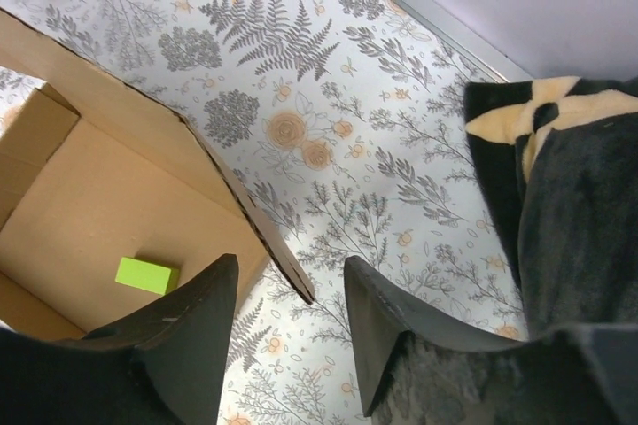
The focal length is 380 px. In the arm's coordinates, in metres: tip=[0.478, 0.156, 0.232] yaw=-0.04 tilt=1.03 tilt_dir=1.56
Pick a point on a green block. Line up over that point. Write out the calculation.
Green block: pixel (141, 274)
Going straight down, the gripper lands at: (304, 272)
Gap right in the picture ≈ -0.151 m
Gap up in the picture ≈ -0.003 m
Picture right, in the arm's axes = (cos(yaw), sin(yaw)) = (cos(-0.04), sin(-0.04)) = (0.999, -0.040)
Picture up, in the arm's axes = (-sin(yaw), cos(yaw)) = (0.040, 0.999)
Move = gap right × picture right + gap up × picture up = -0.151 × (0.999, -0.040) + (-0.003) × (0.040, 0.999) = (-0.151, 0.003) m
New position = tip + move = (0.478, 0.156) + (-0.151, 0.003) = (0.327, 0.159) m
Length of the move = √((-0.151)² + 0.003²) = 0.151 m
Lined up before the move (within 0.02 m)? 0.151 ≥ 0.02, so no
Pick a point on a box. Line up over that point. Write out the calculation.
Box: pixel (102, 186)
Going straight down, the gripper lands at: (304, 272)
Gap right in the picture ≈ -0.210 m
Gap up in the picture ≈ 0.088 m
Picture right, in the arm's axes = (cos(yaw), sin(yaw)) = (cos(-0.04), sin(-0.04)) = (0.999, -0.040)
Picture up, in the arm's axes = (-sin(yaw), cos(yaw)) = (0.040, 0.999)
Move = gap right × picture right + gap up × picture up = -0.210 × (0.999, -0.040) + 0.088 × (0.040, 0.999) = (-0.206, 0.096) m
New position = tip + move = (0.478, 0.156) + (-0.206, 0.096) = (0.272, 0.252) m
Length of the move = √((-0.206)² + 0.096²) = 0.227 m
Lined up before the move (within 0.02 m)? 0.227 ≥ 0.02, so no
